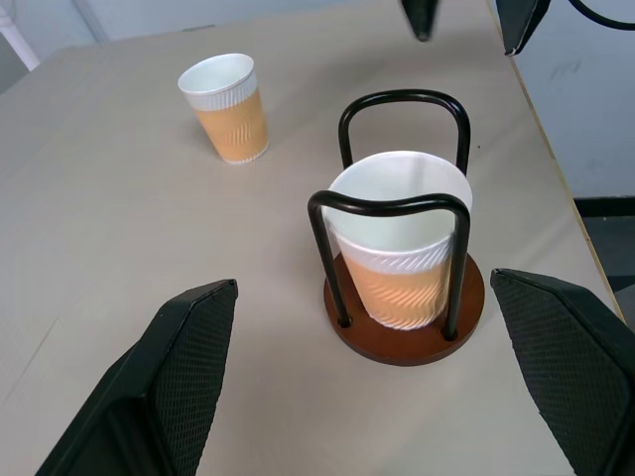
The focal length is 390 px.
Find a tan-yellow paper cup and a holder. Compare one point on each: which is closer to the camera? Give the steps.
Tan-yellow paper cup: pixel (210, 98), depth ≈ 33.2 cm
Holder: pixel (382, 344), depth ≈ 23.7 cm
Comparison: 23.7 < 33.2
Closer to the camera: holder
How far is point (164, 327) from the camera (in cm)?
7.3
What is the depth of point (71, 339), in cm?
28.9
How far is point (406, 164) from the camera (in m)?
0.211
